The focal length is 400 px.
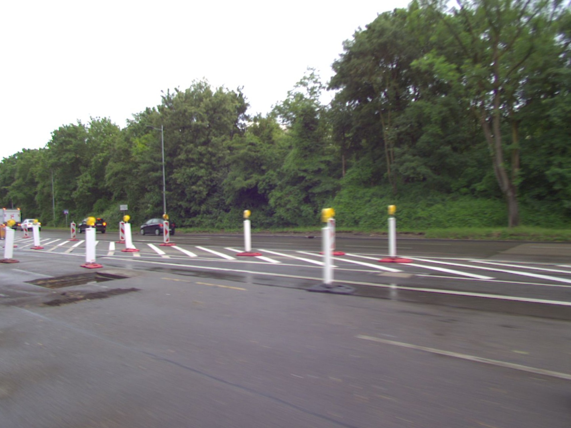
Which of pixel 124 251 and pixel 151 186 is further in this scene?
pixel 151 186

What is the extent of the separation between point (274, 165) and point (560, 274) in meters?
27.1

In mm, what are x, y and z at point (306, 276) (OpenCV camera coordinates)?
(481, 1460, 9592)

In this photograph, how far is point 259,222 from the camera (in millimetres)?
31745

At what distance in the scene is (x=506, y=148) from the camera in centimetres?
2080

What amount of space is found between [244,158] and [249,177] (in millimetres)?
1654

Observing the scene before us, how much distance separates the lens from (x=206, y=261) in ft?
44.2

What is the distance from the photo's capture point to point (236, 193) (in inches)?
1346

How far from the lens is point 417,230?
23607mm

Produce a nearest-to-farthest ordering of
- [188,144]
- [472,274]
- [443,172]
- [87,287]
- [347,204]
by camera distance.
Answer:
[472,274] → [87,287] → [443,172] → [347,204] → [188,144]

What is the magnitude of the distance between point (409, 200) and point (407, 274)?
18286 millimetres

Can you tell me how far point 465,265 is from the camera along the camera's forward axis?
10638mm

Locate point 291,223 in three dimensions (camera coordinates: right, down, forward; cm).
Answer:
(42, 71, 3008)

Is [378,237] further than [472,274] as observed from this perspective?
Yes

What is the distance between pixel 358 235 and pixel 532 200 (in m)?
9.08

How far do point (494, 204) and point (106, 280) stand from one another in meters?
19.9

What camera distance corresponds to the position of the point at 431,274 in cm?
960

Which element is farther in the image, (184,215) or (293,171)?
(184,215)

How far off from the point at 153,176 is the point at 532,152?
97.4ft

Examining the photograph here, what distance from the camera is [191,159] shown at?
37285 millimetres

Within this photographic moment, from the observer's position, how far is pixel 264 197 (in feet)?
111

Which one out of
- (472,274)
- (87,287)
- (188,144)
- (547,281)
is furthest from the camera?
(188,144)

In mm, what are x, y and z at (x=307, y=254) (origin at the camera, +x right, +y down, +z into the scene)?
(767, 1419, 14514)
